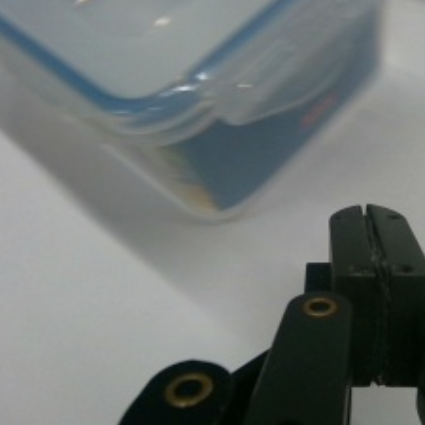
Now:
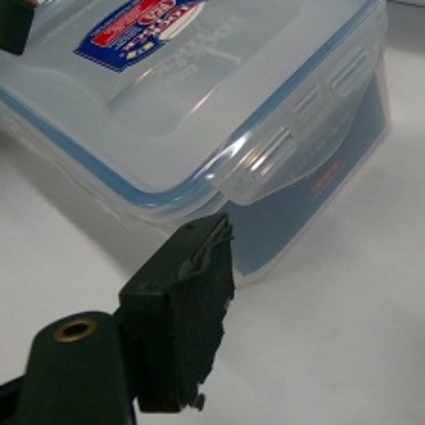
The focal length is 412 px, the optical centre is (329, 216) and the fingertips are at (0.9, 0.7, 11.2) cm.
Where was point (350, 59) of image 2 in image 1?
out of view
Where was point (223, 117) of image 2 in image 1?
[211, 23]
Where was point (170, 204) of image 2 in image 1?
[146, 114]
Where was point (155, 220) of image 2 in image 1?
[127, 131]
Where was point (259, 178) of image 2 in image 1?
[252, 96]
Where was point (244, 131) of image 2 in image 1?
[239, 39]
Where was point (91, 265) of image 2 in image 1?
[39, 192]
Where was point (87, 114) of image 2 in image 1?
[47, 5]
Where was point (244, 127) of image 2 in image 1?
[240, 35]
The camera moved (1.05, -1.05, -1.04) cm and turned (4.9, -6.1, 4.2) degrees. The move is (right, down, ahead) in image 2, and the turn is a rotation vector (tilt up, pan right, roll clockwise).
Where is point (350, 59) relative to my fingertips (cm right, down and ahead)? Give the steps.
In image 1: out of view, so can't triangulate
Estimated depth ~ 14.3 cm
Right of the camera = (x - centre x) * depth / focal length = (350 - 329) * 14.3 / 412 = 0.7 cm
Down from the camera = (y - centre y) * depth / focal length = (59 - 216) * 14.3 / 412 = -5.4 cm
Offset = (right, down, depth) - fingertips = (0.7, -5.4, 14.3) - (0.9, 0.7, 11.2) = (-0.2, -6.1, 3.1) cm
Would closing now pinch that exact spot? no
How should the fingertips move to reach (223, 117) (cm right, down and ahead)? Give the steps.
In image 1: (211, 23)
Lens distortion: small
With the camera's turn undone = (211, 23) rotated by (-4.9, 6.1, -4.2) degrees = (249, 76)
Disparity in y = 76 - 117 = -41 px
Pixels from centre = 76 - 216 = -140 px
Depth = (focal length * move down - pixels from centre * move ahead) / disparity = (412 * (-1.05) - (-140) * (-1.04)) / (-41) = (-432.6 - 145.6) / (-41) = -578.2 / (-41) = 14.1 cm
Right of the camera = (x - centre x) * depth / focal length = (223 - 329) * 14.1 / 412 = -3.6 cm
Down from the camera = (y - centre y) * depth / focal length = (117 - 216) * 14.1 / 412 = -3.4 cm
Offset = (right, down, depth) - fingertips = (-3.6, -3.4, 14.1) - (0.9, 0.7, 11.2) = (-4.5, -4.1, 2.9) cm
Would closing now pinch that exact spot? no
